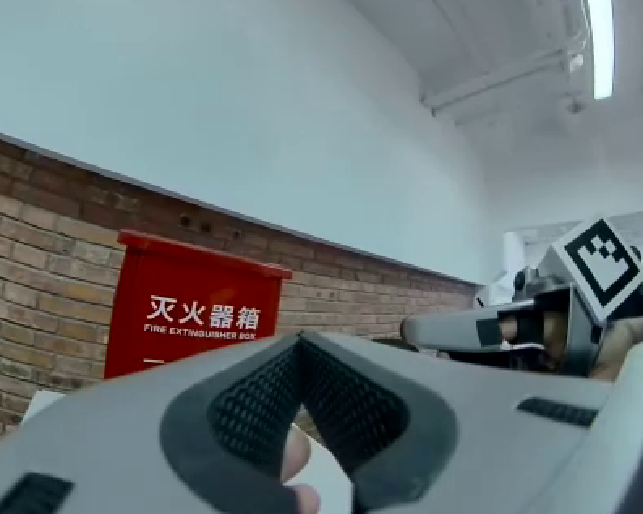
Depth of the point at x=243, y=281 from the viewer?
19.4 in
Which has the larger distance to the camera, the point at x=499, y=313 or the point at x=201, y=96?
the point at x=201, y=96
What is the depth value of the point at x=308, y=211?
37.1 in
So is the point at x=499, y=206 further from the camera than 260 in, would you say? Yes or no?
no
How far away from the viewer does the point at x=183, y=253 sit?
16.2 in
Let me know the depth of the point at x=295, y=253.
41.9 in
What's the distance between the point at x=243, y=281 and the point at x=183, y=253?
5.3 in
